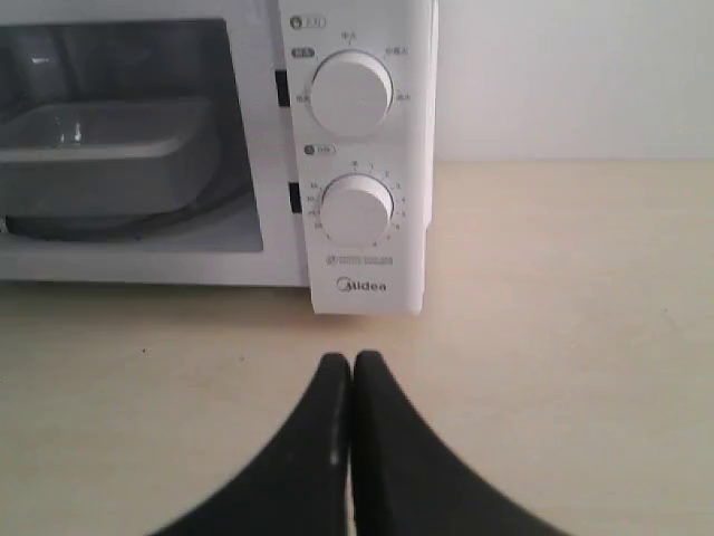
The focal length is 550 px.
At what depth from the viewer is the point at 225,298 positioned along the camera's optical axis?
1.544 feet

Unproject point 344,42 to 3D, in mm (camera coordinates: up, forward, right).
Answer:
(110, 300, -6)

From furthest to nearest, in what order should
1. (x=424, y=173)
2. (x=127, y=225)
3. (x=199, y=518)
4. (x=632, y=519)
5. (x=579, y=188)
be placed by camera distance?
(x=579, y=188) > (x=127, y=225) > (x=424, y=173) > (x=632, y=519) > (x=199, y=518)

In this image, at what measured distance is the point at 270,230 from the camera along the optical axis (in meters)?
0.387

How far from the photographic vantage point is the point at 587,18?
59.8cm

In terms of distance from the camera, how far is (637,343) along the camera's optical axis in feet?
1.295

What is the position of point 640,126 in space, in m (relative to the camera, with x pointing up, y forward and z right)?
(0.140, 0.654, 0.337)

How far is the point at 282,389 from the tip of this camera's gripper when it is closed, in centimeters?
26.7

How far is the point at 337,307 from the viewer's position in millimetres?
404

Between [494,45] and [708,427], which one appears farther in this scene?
[494,45]

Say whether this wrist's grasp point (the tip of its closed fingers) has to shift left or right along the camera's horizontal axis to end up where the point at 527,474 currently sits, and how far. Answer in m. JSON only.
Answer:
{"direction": "right", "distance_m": 0.096}

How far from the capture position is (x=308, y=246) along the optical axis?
0.373 meters

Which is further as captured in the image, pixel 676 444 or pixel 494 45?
pixel 494 45

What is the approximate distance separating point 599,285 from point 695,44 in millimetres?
331

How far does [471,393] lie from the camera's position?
0.362 meters

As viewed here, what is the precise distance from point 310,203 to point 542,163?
423mm

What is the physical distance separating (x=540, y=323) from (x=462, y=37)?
1.182 ft

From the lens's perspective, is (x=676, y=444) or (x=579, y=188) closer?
(x=676, y=444)

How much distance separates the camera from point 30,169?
38.6cm

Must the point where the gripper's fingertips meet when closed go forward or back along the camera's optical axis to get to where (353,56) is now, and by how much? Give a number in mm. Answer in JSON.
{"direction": "forward", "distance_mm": 179}

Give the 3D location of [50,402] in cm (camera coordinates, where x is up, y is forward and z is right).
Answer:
(-10.7, 37.7, -20.7)

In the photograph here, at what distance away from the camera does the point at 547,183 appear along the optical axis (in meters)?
0.631

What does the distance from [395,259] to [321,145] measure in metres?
0.094

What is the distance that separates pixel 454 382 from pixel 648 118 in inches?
17.99

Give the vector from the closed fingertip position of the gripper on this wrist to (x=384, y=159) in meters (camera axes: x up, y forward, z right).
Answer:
(0.084, 0.214, 0.018)

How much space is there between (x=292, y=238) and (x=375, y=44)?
149 millimetres

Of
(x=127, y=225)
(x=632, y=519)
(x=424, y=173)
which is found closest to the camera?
(x=632, y=519)
